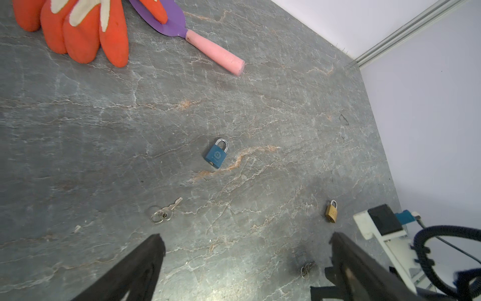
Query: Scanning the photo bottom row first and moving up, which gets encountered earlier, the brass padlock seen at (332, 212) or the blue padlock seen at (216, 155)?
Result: The brass padlock.
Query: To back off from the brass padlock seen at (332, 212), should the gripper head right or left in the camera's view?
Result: Left.
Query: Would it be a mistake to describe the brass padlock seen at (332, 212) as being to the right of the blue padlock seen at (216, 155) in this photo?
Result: No.
